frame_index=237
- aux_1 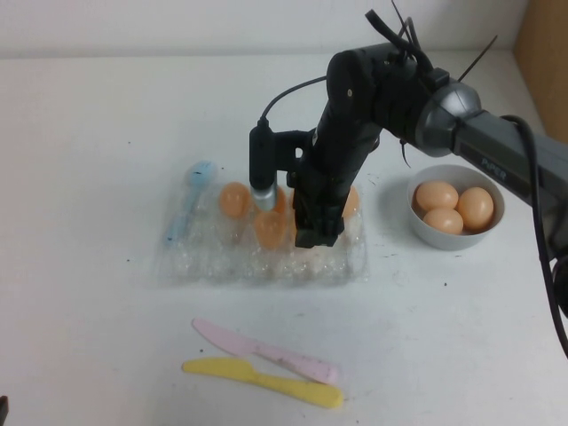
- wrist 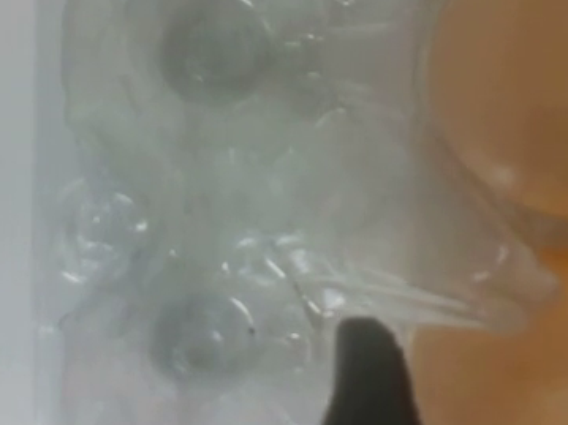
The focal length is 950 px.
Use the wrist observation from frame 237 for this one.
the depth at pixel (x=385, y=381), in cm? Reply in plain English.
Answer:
It's 9.7 centimetres away.
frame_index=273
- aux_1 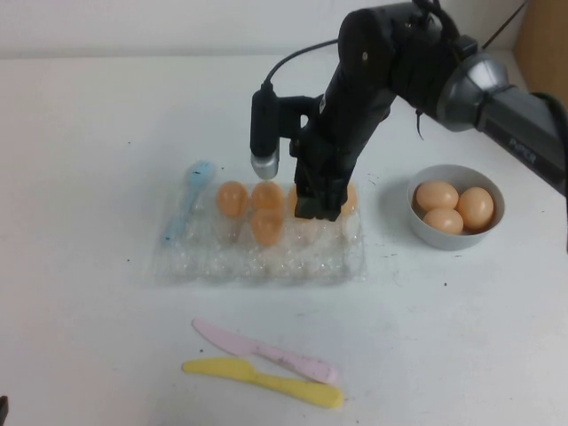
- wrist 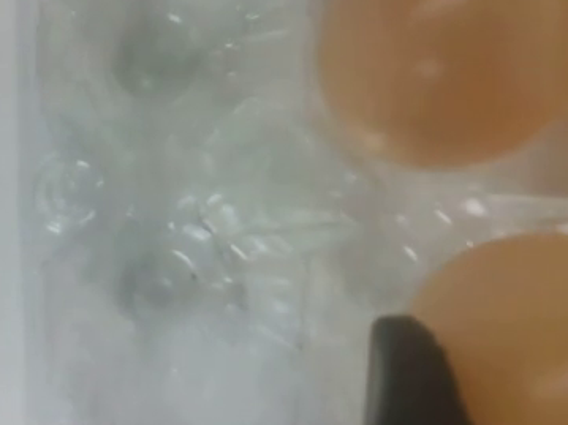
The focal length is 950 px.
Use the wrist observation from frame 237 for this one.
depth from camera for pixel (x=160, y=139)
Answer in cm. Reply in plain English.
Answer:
Approximately 15.8 centimetres.
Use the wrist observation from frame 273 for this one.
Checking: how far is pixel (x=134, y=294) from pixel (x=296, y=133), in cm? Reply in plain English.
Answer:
Looks like 4.9 centimetres.
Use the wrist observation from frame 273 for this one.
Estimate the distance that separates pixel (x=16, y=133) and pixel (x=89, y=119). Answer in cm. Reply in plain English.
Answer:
Roughly 1.6 centimetres.
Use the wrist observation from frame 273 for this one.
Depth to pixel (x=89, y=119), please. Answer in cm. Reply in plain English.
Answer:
It's about 20.2 centimetres away.
